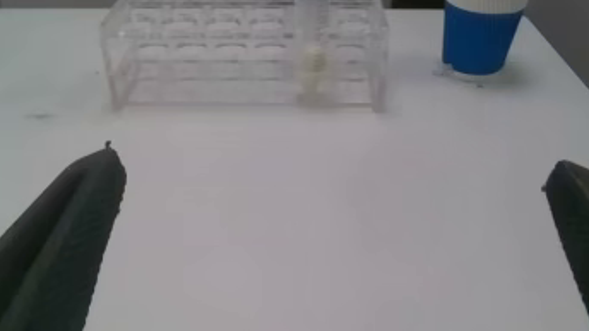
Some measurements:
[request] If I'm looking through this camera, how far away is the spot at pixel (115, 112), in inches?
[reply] 19.2 in
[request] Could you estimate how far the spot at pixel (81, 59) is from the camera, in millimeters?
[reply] 575 mm
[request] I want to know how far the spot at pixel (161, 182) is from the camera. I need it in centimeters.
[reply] 40.3 cm
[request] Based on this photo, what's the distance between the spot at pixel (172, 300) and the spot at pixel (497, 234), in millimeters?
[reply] 210 mm
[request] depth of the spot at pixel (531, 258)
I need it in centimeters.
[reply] 34.2 cm
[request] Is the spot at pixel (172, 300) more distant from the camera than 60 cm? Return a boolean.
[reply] false
